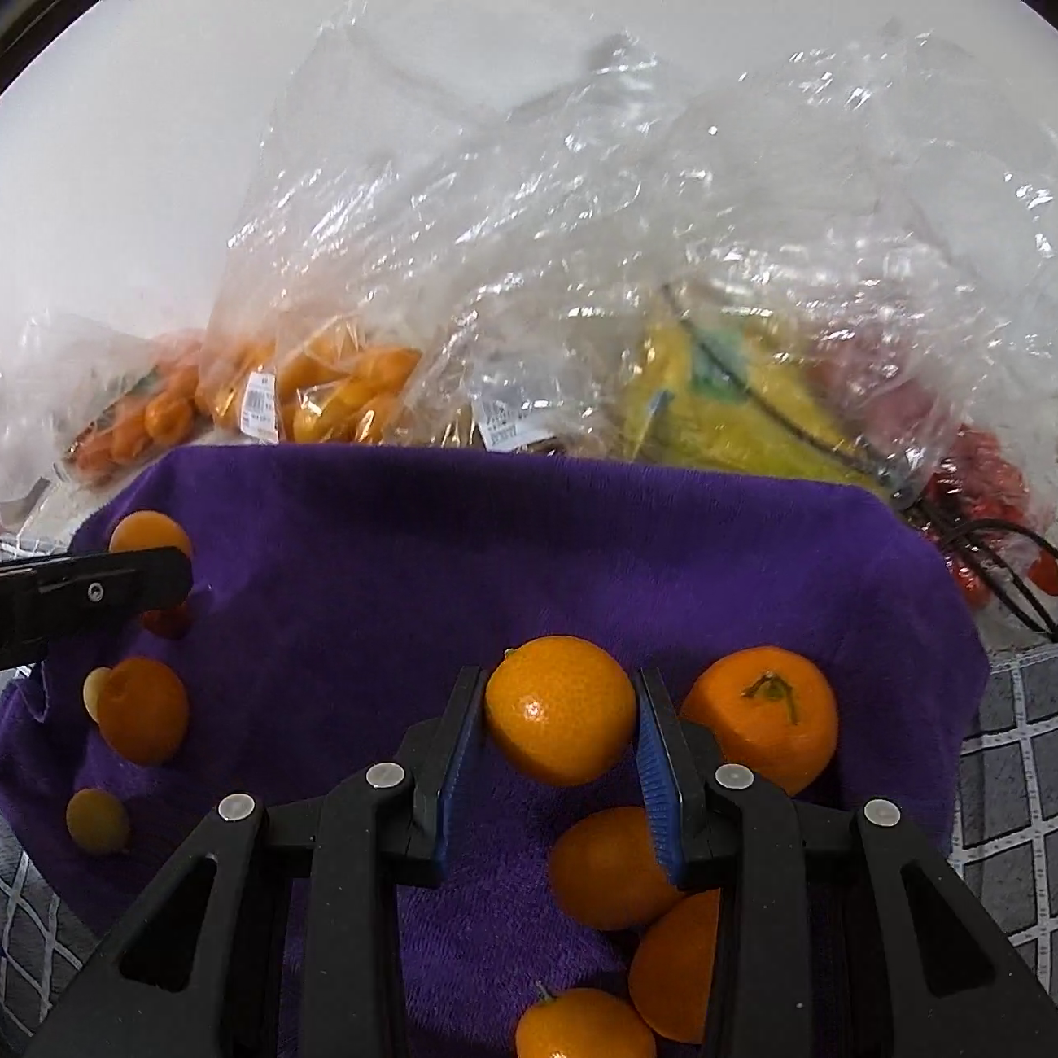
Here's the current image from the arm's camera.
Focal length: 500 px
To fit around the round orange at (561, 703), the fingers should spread 3.3 centimeters.
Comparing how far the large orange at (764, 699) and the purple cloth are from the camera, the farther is the purple cloth.
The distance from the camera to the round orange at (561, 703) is 9.9 centimeters.
